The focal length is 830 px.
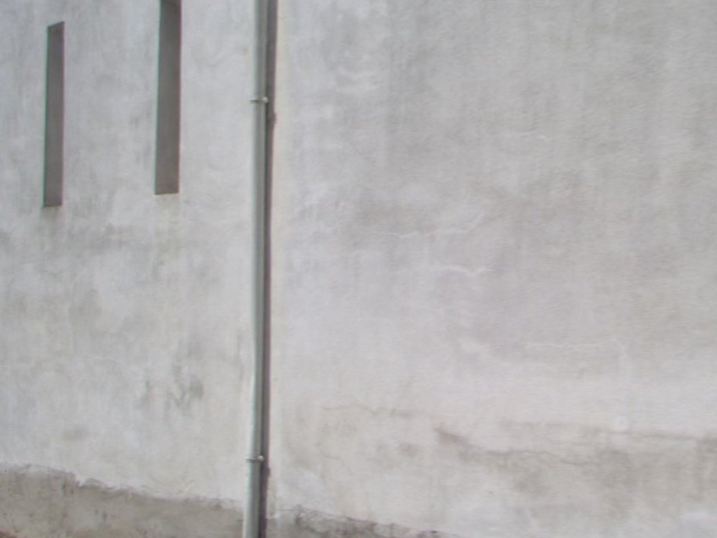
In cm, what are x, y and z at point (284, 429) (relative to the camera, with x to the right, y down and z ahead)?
(-39, 86, 470)

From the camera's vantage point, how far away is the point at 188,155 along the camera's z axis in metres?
5.38

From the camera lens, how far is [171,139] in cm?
565

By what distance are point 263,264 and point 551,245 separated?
180 centimetres

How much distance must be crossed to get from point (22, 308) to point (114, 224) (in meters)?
1.17

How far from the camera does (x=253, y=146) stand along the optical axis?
4964mm

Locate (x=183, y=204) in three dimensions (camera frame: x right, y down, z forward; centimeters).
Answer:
(-105, -38, 539)

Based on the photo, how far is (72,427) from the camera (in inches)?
236

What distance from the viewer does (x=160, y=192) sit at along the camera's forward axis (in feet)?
18.2

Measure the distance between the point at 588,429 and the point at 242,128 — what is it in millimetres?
2729

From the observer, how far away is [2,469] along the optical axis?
6498 millimetres

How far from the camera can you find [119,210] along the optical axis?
581 cm

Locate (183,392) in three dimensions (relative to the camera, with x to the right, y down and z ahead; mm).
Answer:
(-1049, 737, 5286)

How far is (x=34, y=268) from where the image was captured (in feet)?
21.0

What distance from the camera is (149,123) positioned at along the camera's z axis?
5600 mm
